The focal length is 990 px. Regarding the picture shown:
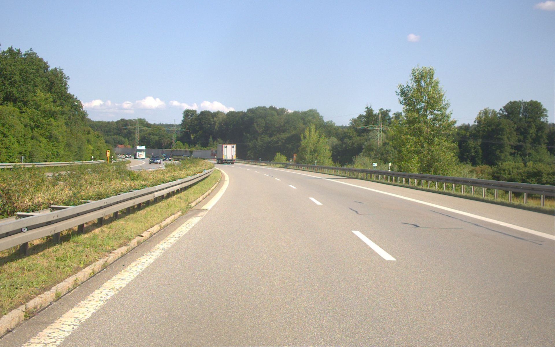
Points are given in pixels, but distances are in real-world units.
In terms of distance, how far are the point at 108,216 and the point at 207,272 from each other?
250 inches

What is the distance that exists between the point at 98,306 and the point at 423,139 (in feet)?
202

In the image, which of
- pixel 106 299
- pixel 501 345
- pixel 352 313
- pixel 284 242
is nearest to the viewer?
pixel 501 345

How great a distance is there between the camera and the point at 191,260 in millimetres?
14422

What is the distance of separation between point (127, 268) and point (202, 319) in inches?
177

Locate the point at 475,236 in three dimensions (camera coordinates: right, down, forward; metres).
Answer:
(3.80, 1.26, 18.78)

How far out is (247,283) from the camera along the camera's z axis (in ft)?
38.7

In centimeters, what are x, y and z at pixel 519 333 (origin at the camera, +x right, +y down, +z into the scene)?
(211, 141, 856)

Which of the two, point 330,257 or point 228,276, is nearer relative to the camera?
point 228,276

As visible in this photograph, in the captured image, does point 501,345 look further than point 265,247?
No

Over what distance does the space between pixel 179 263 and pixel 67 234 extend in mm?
2061

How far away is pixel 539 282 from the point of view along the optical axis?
12.1 m

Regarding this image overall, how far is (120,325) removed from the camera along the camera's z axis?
8870 millimetres

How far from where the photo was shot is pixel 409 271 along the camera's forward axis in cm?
1320

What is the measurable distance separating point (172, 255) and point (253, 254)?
122 cm

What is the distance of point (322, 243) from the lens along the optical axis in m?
17.2

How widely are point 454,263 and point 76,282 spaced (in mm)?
5642

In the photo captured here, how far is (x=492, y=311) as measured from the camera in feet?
32.3

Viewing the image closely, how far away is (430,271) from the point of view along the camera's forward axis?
13236mm

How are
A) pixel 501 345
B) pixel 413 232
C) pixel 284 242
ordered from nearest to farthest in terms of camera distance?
pixel 501 345 < pixel 284 242 < pixel 413 232

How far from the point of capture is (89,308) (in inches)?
384

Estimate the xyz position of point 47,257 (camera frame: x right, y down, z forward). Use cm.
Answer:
(-292, 111, 1268)
